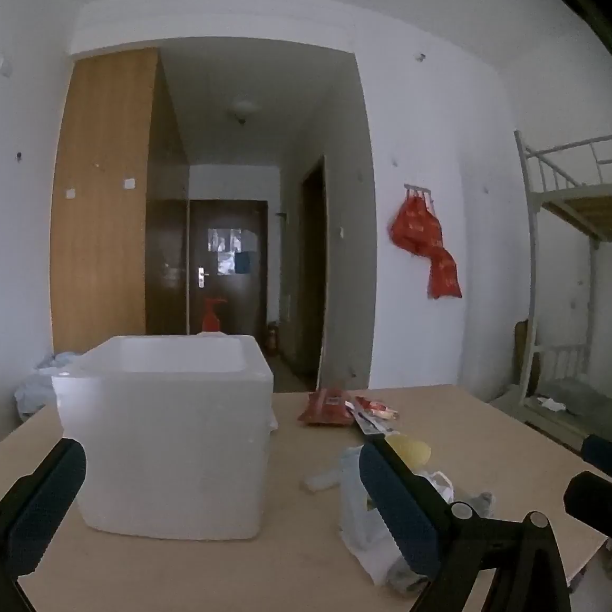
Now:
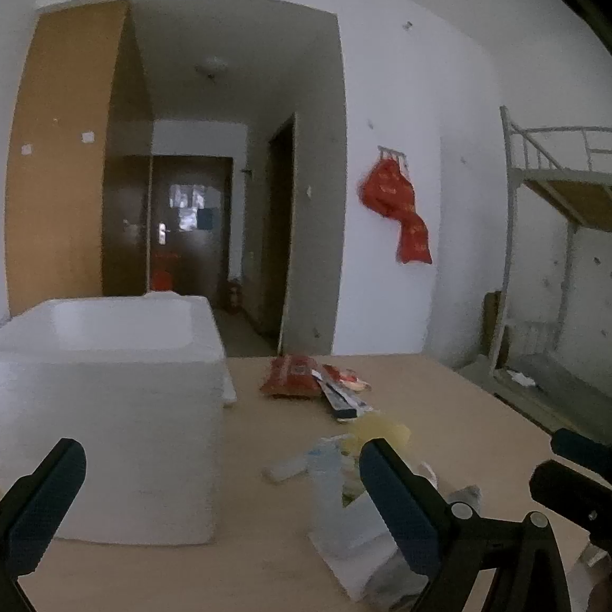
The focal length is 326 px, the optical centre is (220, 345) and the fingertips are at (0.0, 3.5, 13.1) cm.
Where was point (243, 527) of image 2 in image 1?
[283, 527]
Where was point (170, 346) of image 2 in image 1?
[226, 371]
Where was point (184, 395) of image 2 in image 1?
[240, 406]
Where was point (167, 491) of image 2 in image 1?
[222, 489]
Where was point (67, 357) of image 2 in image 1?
[141, 378]
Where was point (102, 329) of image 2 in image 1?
[166, 359]
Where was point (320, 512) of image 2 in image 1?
[348, 515]
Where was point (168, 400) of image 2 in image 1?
[229, 410]
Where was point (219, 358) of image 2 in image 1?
[268, 379]
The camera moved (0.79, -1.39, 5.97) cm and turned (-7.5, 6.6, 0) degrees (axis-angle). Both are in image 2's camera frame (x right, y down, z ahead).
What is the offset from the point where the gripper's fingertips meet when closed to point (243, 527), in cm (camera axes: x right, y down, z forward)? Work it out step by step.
Match in image 1: (283, 527)
Lens distortion: too large to triangulate
Depth by eye ≈ 23.9 cm
Right of the camera ≈ 1.8 cm
Down from the camera ≈ 15.0 cm
Offset = (right, down, depth) − fingertips = (1.8, 15.0, 23.9) − (0.0, 3.5, 13.1) = (1.8, 11.5, 10.8) cm
Would the fingertips close on that exact spot? no
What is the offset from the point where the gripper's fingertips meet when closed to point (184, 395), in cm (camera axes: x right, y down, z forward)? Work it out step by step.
Match in image 1: (240, 406)
Lens distortion: small
Corrected for the turn = (240, 406) rotated by (7.5, -6.6, 0) degrees = (202, 363)
Parallax in y = 363 − 395 = -32 px
Pixels from centre = 363 − 345 = 18 px
Depth = (focal length × move down − pixels from centre × move ahead) ÷ parallax = (326 × (-1.39) − 18 × 5.97) ÷ (-32) = (-453.14 − 107.46) ÷ (-32) = -560.6 ÷ (-32) = 17.5 cm
Right of the camera = (x − centre x) × depth ÷ focal length = (184 − 220) × 17.5 ÷ 326 = -1.9 cm
Down from the camera = (y − centre y) × depth ÷ focal length = (395 − 345) × 17.5 ÷ 326 = 2.7 cm
Offset = (right, down, depth) − fingertips = (-1.9, 2.7, 17.5) − (0.0, 3.5, 13.1) = (-1.9, -0.8, 4.4) cm
Would the fingertips close on that exact spot? no
